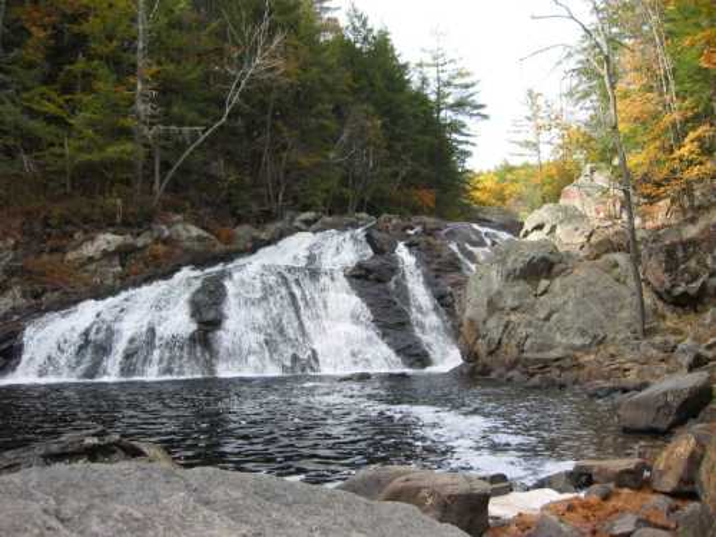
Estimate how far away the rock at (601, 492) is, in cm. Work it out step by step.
Edges: (584, 491), (614, 491)
True size ≈ 34.4 cm
Apparent size = 614 − 584 = 30 px
Focal length ≈ 630 px
Depth = focal length × true size ÷ apparent size = 630 × 34.4 ÷ 30 = 722.4 cm
